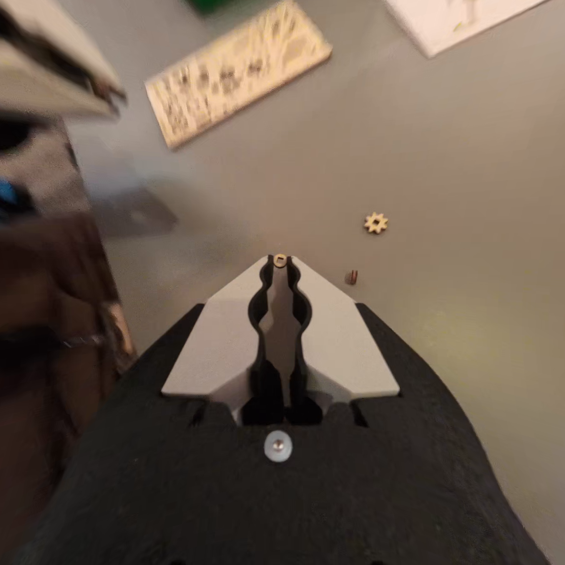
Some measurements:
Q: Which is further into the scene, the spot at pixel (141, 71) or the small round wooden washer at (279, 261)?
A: the spot at pixel (141, 71)
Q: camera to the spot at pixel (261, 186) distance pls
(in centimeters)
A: 19.0cm
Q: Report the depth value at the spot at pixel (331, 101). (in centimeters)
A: 19.6cm
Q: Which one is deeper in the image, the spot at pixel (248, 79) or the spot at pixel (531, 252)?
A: the spot at pixel (248, 79)
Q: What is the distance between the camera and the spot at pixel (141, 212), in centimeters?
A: 20.8cm
